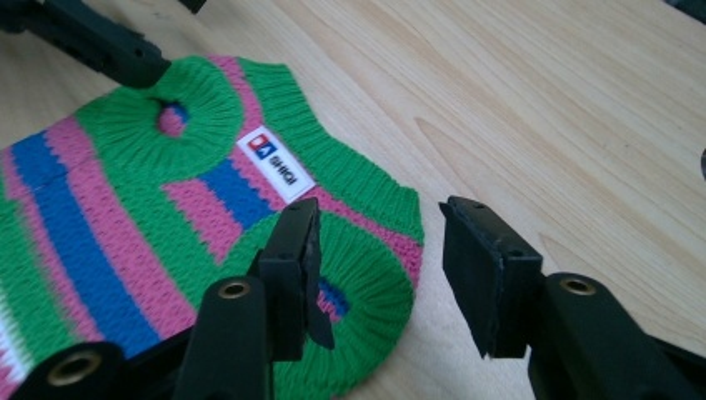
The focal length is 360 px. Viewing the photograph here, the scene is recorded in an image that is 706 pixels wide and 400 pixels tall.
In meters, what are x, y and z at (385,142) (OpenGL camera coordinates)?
(0.016, 0.027, -0.171)

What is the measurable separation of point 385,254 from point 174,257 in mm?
82

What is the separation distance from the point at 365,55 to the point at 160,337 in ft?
0.531

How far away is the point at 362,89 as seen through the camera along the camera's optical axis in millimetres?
186

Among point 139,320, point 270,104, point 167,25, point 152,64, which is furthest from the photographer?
point 167,25

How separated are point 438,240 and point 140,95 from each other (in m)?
0.151

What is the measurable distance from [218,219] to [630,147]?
0.627ft

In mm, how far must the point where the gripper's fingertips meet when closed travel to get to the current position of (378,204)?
35

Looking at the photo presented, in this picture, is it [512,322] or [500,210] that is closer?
[512,322]

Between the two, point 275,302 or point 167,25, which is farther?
point 167,25

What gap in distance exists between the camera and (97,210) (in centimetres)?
14.8

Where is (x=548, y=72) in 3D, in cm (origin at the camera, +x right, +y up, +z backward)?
(10.5, 6.8, -19.3)

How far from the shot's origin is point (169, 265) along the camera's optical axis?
139 mm

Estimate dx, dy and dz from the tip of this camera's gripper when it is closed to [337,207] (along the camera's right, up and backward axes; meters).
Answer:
(-0.015, 0.003, -0.031)

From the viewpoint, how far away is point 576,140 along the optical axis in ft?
0.570

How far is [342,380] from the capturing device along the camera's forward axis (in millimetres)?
105

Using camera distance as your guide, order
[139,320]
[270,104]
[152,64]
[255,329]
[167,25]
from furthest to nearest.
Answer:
1. [167,25]
2. [270,104]
3. [152,64]
4. [139,320]
5. [255,329]

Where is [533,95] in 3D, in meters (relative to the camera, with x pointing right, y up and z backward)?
(0.093, 0.053, -0.186)

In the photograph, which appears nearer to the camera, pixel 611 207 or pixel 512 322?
pixel 512 322

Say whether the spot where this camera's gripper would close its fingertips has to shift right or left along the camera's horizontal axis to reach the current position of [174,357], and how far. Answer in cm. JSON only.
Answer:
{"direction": "left", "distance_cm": 3.9}

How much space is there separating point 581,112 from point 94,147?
232 millimetres

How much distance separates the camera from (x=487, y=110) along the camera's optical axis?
0.594 feet

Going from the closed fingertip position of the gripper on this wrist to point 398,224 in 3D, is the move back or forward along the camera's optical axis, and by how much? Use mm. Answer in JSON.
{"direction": "forward", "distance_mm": 33}

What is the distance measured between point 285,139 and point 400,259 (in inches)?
2.90

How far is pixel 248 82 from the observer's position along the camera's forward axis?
17.5cm

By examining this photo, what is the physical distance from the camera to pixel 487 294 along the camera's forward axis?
0.074m

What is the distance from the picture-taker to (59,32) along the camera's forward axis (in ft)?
0.435
